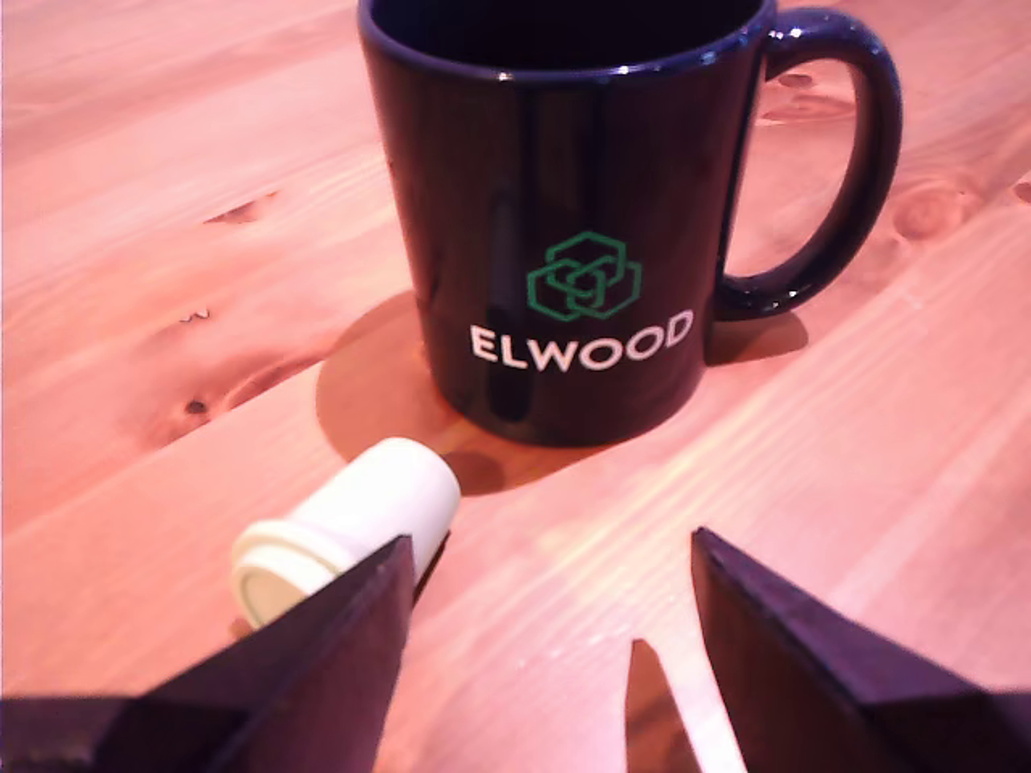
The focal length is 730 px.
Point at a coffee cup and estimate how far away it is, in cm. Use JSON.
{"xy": [572, 210], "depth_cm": 13.8}
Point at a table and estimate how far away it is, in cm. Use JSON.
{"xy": [145, 243], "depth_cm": 26.2}
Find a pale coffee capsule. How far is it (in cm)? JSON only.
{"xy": [348, 529], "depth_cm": 12.4}
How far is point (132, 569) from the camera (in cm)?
17.1
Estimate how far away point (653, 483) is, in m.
0.18
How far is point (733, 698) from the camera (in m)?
0.11
